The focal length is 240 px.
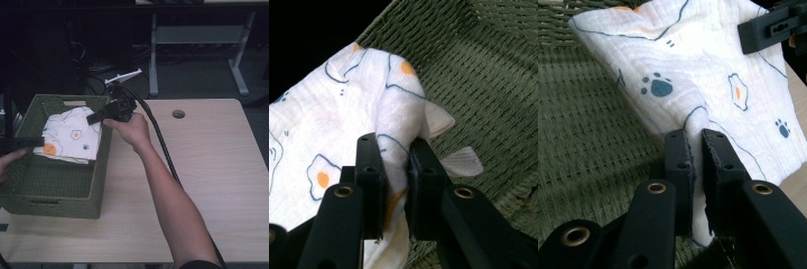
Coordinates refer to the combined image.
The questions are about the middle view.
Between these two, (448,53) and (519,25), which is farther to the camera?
(448,53)

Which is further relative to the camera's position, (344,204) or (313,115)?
(313,115)

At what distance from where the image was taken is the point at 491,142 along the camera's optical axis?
0.282m

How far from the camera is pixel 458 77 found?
34.1 centimetres

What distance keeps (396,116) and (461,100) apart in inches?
9.52

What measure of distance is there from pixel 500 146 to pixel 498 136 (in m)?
0.012

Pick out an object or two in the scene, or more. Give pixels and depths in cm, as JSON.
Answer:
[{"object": "cloth", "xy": [352, 118], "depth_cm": 15.1}]

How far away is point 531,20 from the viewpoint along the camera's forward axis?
28.5 cm

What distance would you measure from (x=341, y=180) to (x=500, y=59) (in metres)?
0.301

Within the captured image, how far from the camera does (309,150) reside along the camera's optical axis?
0.157 m

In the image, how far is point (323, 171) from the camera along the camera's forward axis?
145 millimetres

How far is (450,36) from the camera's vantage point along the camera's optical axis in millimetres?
368

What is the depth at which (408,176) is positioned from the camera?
87mm

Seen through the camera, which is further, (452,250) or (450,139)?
(450,139)

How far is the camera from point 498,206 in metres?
0.143

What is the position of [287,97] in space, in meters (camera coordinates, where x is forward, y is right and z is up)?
(0.173, -0.087, 0.028)

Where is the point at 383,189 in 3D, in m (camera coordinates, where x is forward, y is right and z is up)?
(0.081, -0.007, -0.018)

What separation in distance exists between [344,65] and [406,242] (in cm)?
12.9
